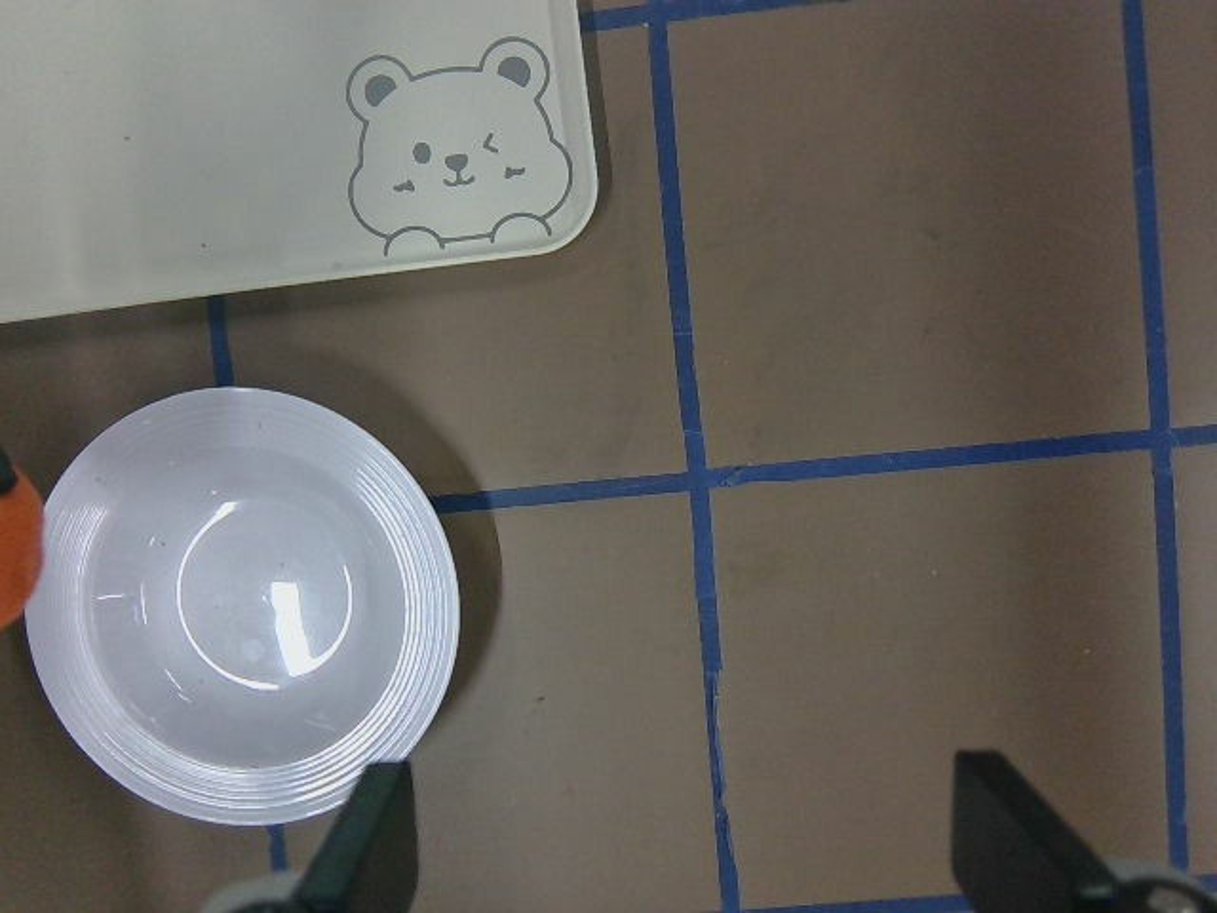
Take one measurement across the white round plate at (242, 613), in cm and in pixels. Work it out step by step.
Real size ≈ 22.7 cm
Edges: (205, 819), (286, 395)
Size in the image = √((286 - 205)² + (819 - 395)²) = 432 px
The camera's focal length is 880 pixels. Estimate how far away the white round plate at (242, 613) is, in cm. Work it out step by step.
Distance from the camera = focal length × real size / size in the image = 880 × 22.7 / 432 = 46.2 cm
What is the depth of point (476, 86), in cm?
45.4
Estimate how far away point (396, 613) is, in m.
0.461
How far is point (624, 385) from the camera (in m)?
0.465
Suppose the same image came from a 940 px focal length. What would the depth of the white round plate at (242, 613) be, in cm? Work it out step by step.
Distance from the camera = focal length × real size / size in the image = 940 × 22.7 / 432 = 49.4 cm
